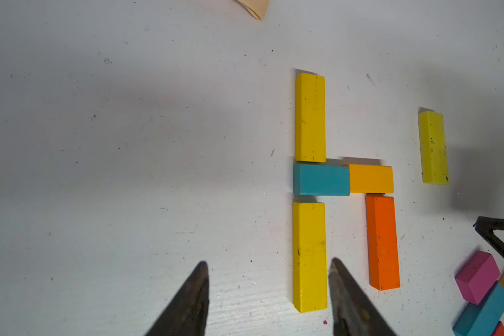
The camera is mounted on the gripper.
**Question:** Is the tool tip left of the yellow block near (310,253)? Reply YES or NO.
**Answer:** YES

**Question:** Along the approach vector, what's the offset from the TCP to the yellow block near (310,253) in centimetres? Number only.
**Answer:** 8.5

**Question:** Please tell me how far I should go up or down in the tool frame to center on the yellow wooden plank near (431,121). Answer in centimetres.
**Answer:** down: 2.6

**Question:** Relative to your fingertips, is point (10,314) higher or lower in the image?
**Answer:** lower

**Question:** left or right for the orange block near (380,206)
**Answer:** right

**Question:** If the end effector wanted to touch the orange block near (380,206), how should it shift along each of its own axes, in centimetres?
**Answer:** right: 12.6, then down: 8.6, then forward: 13.2

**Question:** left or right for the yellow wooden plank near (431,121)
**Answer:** right

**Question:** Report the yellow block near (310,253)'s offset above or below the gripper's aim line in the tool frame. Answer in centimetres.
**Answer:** down: 9.9

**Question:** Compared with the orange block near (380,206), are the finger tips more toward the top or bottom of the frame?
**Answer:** bottom

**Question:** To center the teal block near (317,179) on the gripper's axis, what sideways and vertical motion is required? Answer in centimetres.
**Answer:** right: 5.1, then down: 4.8

